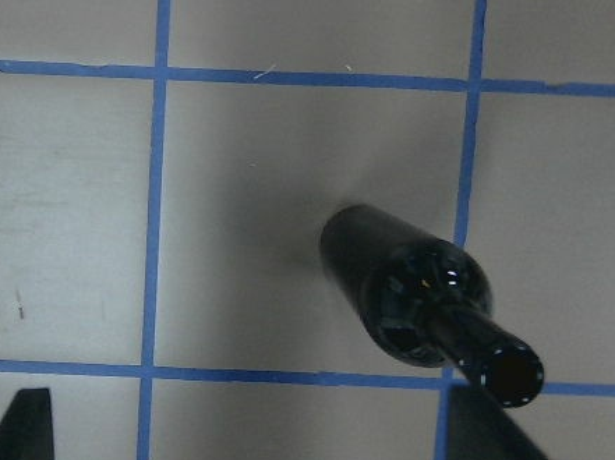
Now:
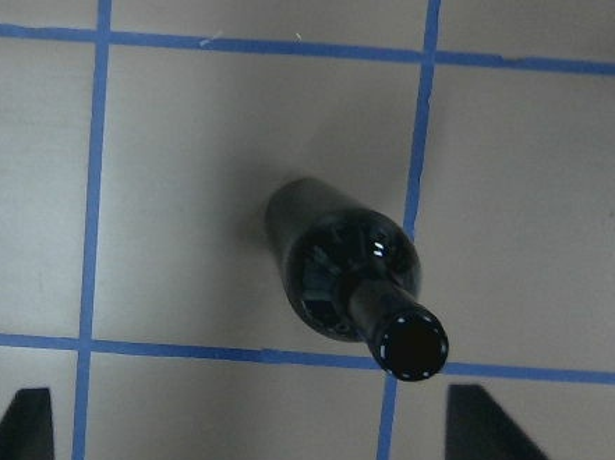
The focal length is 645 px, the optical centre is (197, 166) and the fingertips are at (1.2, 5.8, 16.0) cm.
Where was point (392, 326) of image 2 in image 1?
[490, 358]
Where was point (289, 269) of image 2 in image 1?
[366, 299]
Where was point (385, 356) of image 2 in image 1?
[486, 384]
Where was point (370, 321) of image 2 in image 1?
[463, 351]
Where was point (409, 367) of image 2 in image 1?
[510, 394]
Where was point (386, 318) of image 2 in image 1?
[483, 349]
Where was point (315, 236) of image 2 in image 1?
[389, 267]
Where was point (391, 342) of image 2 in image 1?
[491, 372]
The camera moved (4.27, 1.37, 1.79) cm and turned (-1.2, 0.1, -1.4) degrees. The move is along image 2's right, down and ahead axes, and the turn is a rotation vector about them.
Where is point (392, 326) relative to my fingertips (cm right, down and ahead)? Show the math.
Same point in image 1: (490, 358)
Lens distortion: small
Without the rotation = (490, 358) rotated by (1.2, -0.1, 1.4) degrees = (482, 350)
Parallax in x = 482 - 392 = 90 px
Pixels from centre = 482 - 197 = 285 px
Depth = (focal length · move right - pixels from centre · move ahead) / parallax = (645 · 4.27 - 285 · 1.79) / 90 = (2754.15 - 510.15) / 90 = 2244 / 90 = 24.9 cm
Right of the camera = (x - centre x) · depth / focal length = (392 - 197) · 24.9 / 645 = 7.5 cm
Down from the camera = (y - centre y) · depth / focal length = (326 - 166) · 24.9 / 645 = 6.2 cm
Offset = (right, down, depth) - fingertips = (7.5, 6.2, 24.9) - (1.2, 5.8, 16.0) = (6.3, 0.4, 8.9) cm
Is that point where the fingertips would close? no
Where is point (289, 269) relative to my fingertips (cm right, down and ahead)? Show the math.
Same point in image 1: (366, 299)
Lens distortion: small
Without the rotation = (366, 299) rotated by (1.2, -0.1, 1.4) degrees = (361, 289)
Parallax in x = 361 - 289 = 72 px
Pixels from centre = 361 - 197 = 164 px
Depth = (focal length · move right - pixels from centre · move ahead) / parallax = (645 · 4.27 - 164 · 1.79) / 72 = (2754.15 - 293.56) / 72 = 2460.59 / 72 = 34.2 cm
Right of the camera = (x - centre x) · depth / focal length = (289 - 197) · 34.2 / 645 = 4.9 cm
Down from the camera = (y - centre y) · depth / focal length = (269 - 166) · 34.2 / 645 = 5.5 cm
Offset = (right, down, depth) - fingertips = (4.9, 5.5, 34.2) - (1.2, 5.8, 16.0) = (3.7, -0.3, 18.2) cm
Is that point where the fingertips would close? no
